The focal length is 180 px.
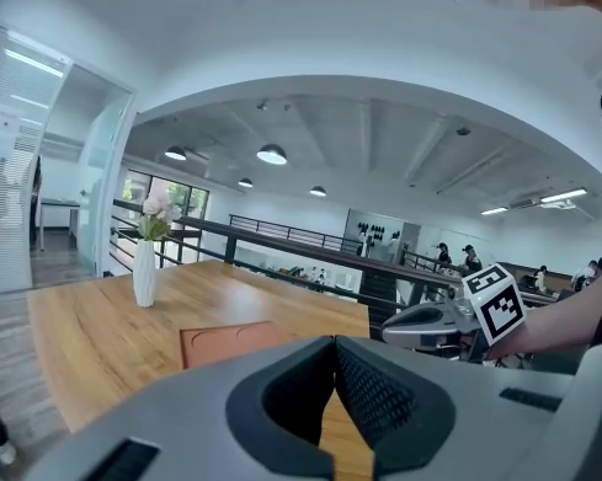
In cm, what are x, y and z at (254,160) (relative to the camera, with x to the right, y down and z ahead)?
(-172.6, -285.7, 645.1)

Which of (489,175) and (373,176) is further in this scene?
(373,176)

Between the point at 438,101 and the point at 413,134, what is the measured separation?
10.418 feet

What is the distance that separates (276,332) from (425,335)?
0.37 m

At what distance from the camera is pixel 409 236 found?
17.261 feet

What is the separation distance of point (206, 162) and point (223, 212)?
2.47 m

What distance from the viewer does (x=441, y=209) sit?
4.89 meters

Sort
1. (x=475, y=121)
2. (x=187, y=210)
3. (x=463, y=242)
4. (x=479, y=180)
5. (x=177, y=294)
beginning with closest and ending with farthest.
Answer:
(x=177, y=294), (x=475, y=121), (x=479, y=180), (x=463, y=242), (x=187, y=210)

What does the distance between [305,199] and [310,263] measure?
2.43m

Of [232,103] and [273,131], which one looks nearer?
[232,103]

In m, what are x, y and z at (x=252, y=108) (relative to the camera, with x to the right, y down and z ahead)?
(-1.172, -2.970, 3.763)

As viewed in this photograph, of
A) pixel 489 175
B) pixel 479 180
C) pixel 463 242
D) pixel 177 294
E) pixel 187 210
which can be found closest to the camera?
pixel 177 294

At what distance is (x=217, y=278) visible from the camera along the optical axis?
0.92 m

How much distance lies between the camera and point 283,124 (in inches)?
169.45

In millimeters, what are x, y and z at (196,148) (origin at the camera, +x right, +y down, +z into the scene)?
(-3030, -2596, 4804)

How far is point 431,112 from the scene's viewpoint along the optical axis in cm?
246.3

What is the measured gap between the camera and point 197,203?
6.43 m

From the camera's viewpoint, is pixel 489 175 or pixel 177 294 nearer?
pixel 177 294

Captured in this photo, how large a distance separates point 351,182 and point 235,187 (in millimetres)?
4168

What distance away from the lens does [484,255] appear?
4.12 m

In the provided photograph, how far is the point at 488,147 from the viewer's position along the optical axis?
2.39 meters

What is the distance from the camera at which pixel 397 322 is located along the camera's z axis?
0.24m

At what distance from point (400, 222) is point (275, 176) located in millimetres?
4733
